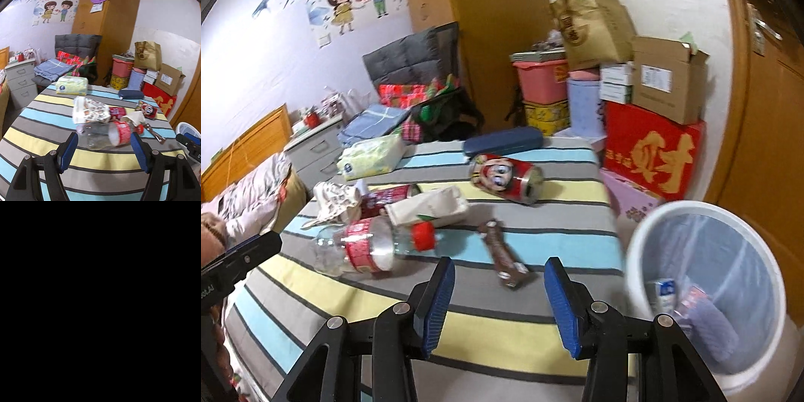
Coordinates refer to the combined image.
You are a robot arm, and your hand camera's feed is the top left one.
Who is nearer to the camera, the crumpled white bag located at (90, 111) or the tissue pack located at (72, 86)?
The crumpled white bag
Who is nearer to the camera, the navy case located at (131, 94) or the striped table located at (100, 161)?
The striped table
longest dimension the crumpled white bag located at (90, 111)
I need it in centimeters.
About 8.5 centimeters
